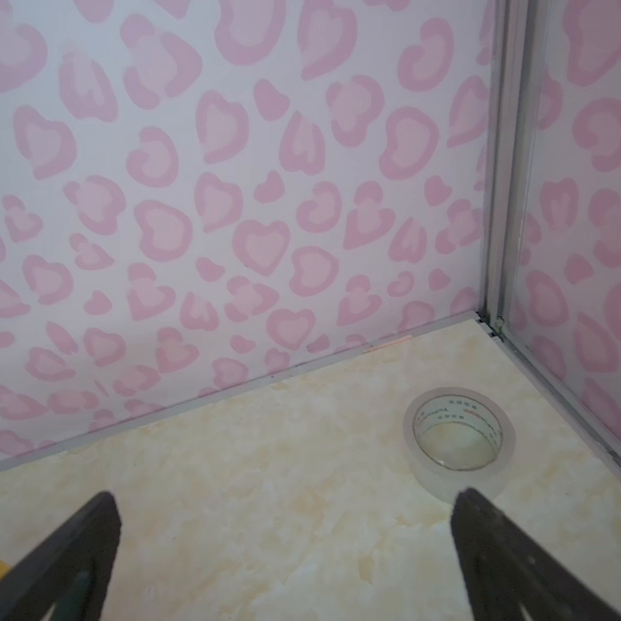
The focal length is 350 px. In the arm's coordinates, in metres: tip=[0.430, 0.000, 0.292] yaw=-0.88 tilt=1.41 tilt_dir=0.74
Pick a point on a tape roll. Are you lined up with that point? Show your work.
Tape roll: at (459, 438)
Going straight down, the gripper lands: below the image
Gap right in the image ~ 0.117 m
Gap up in the image ~ 0.184 m
Image right, in the arm's axes = (cos(yaw), sin(yaw)) = (cos(-0.88), sin(-0.88)) = (0.637, -0.771)
Image up, in the arm's axes = (-sin(yaw), cos(yaw)) = (0.771, 0.637)
Move = gap right * image right + gap up * image up = 0.117 * (0.637, -0.771) + 0.184 * (0.771, 0.637) = (0.216, 0.027) m
Goal = tip + move = (0.430, 0.000) + (0.216, 0.027) = (0.646, 0.027) m
Distance to move = sqrt(0.216**2 + 0.027**2) = 0.218 m
Lined up (within 0.02 m)? 0.218 >= 0.02, so no
